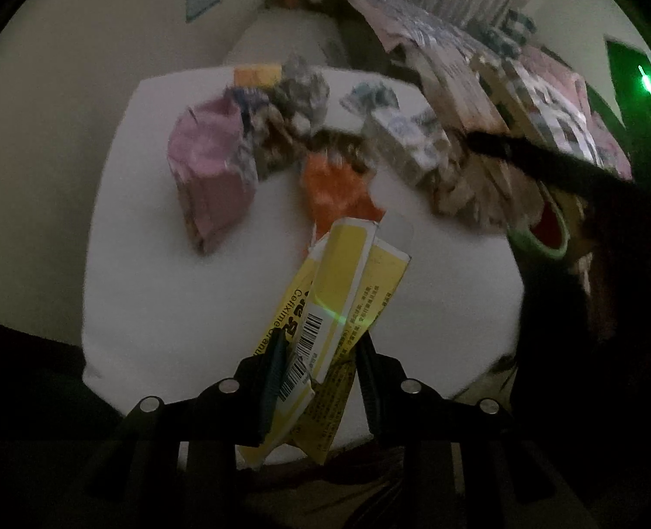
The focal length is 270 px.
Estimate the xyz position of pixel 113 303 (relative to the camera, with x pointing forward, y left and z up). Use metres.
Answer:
(0.178, 0.186, -0.033)

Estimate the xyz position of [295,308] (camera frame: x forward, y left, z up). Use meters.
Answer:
(0.112, 0.013, -0.019)

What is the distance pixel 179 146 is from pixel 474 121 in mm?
219

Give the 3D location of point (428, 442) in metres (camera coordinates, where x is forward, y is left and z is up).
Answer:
(0.050, -0.025, -0.043)

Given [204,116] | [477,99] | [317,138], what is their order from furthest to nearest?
[317,138] → [204,116] → [477,99]

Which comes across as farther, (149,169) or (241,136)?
(149,169)

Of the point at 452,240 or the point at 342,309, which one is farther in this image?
the point at 452,240

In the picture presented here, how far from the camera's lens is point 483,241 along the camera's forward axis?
0.32m

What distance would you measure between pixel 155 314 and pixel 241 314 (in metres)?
0.08

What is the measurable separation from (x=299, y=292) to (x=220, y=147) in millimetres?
150

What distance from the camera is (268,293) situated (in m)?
0.22

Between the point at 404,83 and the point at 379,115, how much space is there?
0.25 metres

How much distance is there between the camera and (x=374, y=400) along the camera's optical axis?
0.236 ft

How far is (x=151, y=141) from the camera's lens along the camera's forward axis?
0.25 meters

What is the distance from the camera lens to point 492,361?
0.25 m

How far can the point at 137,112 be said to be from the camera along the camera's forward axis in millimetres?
259

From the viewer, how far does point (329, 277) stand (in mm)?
91

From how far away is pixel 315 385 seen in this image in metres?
0.09

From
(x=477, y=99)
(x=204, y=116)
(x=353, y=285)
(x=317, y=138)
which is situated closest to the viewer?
(x=353, y=285)

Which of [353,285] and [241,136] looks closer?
[353,285]

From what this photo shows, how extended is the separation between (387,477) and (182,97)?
512mm

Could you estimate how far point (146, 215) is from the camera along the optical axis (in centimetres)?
21.5

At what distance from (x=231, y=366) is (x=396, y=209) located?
0.23m
